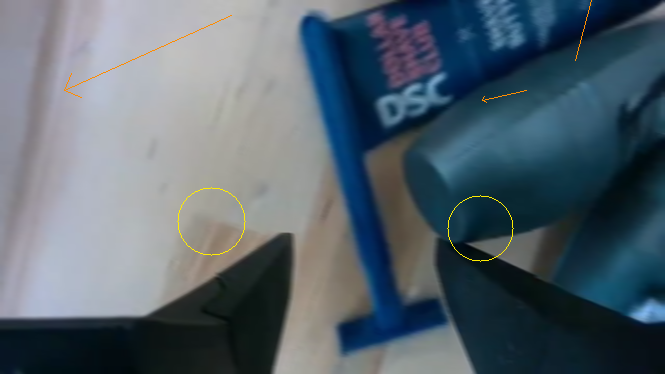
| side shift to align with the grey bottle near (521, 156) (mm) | right: 37 |
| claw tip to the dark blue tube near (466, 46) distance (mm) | 70 |
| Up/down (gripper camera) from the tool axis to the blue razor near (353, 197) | up |
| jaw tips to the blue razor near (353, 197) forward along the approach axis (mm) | 5 |
